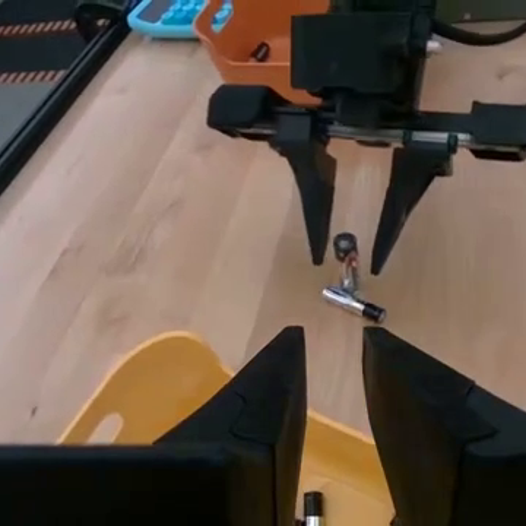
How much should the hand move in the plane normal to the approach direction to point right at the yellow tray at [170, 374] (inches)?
Left 3.0 inches, down 3.2 inches
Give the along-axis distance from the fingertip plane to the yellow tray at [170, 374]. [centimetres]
About 11.7 centimetres
